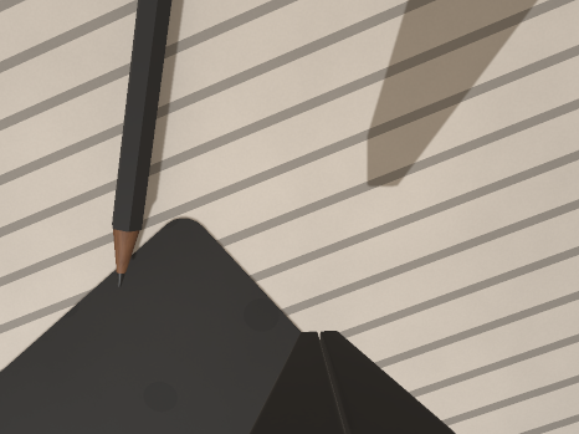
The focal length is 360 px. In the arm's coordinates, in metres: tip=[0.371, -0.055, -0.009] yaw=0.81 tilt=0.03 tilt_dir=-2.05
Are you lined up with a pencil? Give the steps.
Pencil: at (142, 103)
Going straight down, the gripper lands at: (311, 305)
Error right in the image ≈ -0.048 m
Error up in the image ≈ 0.069 m
Image right, in the arm's axes = (cos(yaw), sin(yaw)) = (cos(0.81), sin(0.81)) = (0.689, 0.724)
Image up, in the arm's axes = (-sin(yaw), cos(yaw)) = (-0.724, 0.689)
Move = error right × image right + error up × image up = -0.048 × (0.689, 0.724) + 0.069 × (-0.724, 0.689) = (-0.083, 0.013) m
New position = tip + move = (0.371, -0.055) + (-0.083, 0.013) = (0.288, -0.042) m
Length of the move = √((-0.083)² + 0.013²) = 0.084 m
Lined up (within 0.02 m)? 0.084 ≥ 0.02, so no
